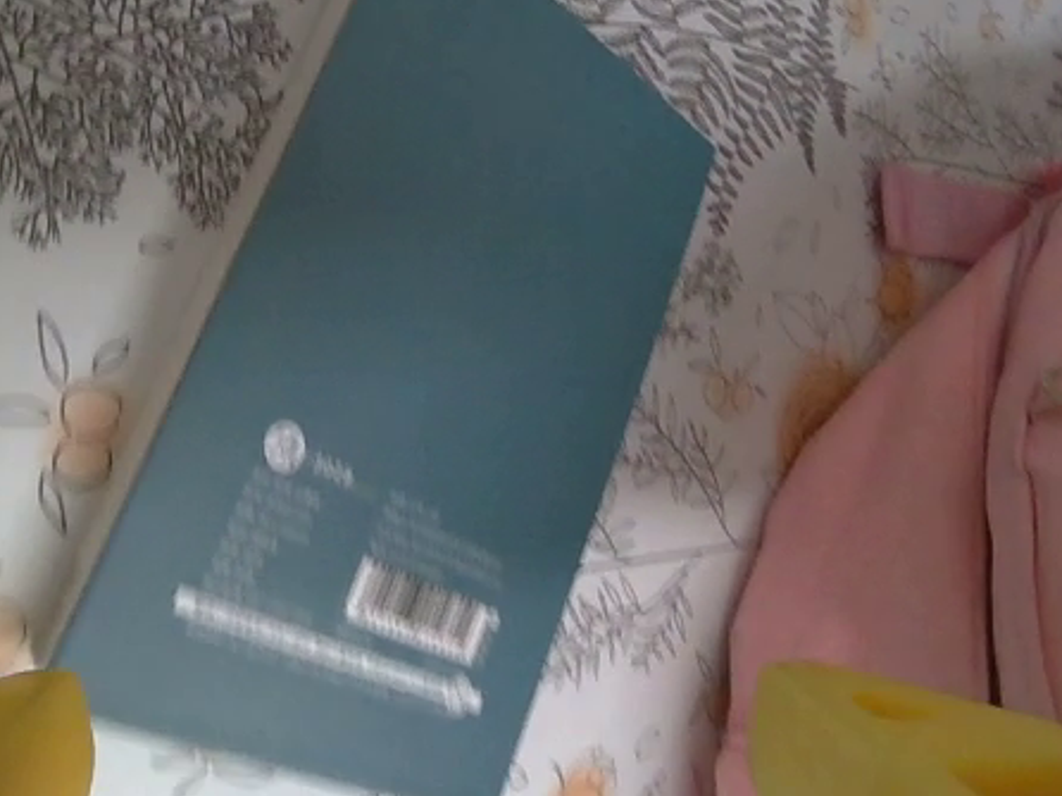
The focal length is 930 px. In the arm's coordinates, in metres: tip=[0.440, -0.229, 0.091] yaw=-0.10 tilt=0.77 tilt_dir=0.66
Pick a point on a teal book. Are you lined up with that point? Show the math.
Teal book: at (325, 592)
Spot straight below the gripper: (204, 613)
Error right in the image ≈ 0.021 m
Error up in the image ≈ 0.000 m
Image right, in the arm's axes = (cos(yaw), sin(yaw)) = (cos(-0.10), sin(-0.10)) = (0.995, -0.100)
Image up, in the arm's axes = (-sin(yaw), cos(yaw)) = (0.100, 0.995)
Move = error right * image right + error up * image up = 0.021 * (0.995, -0.100) + 0.000 * (0.100, 0.995) = (0.021, -0.002) m
Target = tip + move = (0.440, -0.229) + (0.021, -0.002) = (0.461, -0.231) m
Length of the move = sqrt(0.021^2 + (-0.002)^2) = 0.021 m
Lined up (within 0.02 m)? 0.021 >= 0.02, so no
